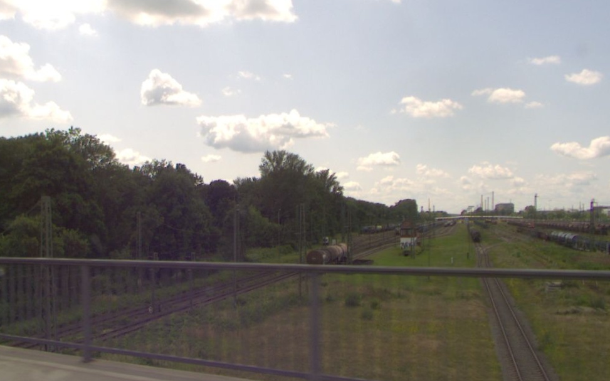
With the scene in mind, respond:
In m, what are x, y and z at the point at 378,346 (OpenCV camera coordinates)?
(5.40, 11.43, 48.06)

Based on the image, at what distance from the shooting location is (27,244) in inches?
2345

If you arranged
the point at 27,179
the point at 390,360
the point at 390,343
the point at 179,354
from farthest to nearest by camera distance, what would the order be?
the point at 27,179
the point at 390,343
the point at 390,360
the point at 179,354

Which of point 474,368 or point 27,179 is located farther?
point 27,179

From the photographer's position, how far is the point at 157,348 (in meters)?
40.1

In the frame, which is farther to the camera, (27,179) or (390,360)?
(27,179)

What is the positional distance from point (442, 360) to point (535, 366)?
6.52 meters

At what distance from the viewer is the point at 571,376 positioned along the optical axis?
4148 centimetres

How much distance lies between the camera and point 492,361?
145ft

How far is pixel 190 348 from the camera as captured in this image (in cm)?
4356

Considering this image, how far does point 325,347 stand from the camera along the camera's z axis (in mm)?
47191

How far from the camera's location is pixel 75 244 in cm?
6564

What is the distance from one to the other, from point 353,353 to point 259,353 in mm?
6797

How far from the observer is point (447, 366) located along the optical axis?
41.8m

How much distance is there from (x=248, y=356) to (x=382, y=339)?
1213cm

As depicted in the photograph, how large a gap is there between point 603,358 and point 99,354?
35463 millimetres

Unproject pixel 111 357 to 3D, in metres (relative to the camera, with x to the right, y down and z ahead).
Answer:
(-12.24, 10.20, 37.20)

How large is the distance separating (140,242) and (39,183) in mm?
14882

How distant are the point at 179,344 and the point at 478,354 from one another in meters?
21.3

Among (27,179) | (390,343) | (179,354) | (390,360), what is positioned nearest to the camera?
(179,354)

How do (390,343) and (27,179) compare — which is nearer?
(390,343)

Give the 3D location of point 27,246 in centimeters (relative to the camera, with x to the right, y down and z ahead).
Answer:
(-2931, 561, 6121)

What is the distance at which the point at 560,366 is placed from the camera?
1732 inches
